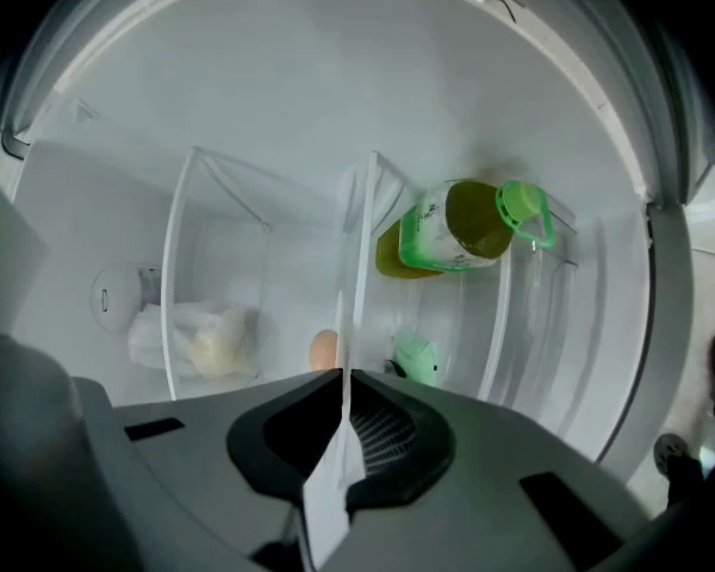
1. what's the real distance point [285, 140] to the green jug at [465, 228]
Approx. 19.0 centimeters
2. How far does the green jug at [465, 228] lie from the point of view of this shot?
Approx. 15.1 centimeters
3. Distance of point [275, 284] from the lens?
Approx. 41.0 centimeters
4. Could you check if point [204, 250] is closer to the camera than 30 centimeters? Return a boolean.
False
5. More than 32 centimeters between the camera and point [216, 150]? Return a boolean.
False
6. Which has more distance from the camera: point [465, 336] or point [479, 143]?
Point [465, 336]
